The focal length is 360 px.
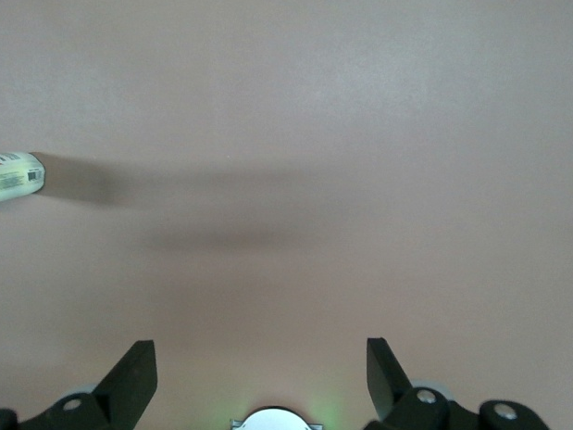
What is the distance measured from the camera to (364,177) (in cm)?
57.9

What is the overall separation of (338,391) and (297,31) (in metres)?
0.637

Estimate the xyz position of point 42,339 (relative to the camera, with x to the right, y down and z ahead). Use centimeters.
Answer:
(-48.5, 24.7, 70.2)

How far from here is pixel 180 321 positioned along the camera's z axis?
26.35 inches

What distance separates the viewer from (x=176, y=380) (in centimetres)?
70.5

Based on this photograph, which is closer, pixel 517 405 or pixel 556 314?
pixel 517 405

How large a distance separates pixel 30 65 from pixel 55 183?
19.3 cm

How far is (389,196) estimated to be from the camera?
0.584 metres

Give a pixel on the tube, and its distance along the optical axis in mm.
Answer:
(13, 176), 532 mm

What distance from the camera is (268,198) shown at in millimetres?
599

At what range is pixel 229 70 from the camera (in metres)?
0.550

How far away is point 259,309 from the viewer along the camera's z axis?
2.139 feet

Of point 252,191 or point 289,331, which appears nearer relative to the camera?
point 252,191

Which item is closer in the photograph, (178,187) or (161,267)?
(178,187)

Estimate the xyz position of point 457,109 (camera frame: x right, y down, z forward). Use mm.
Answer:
(261, -160, 543)

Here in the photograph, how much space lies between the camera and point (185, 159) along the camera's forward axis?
1.939 feet

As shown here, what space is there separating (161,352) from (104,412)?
644mm

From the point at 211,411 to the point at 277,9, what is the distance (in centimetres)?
73.7
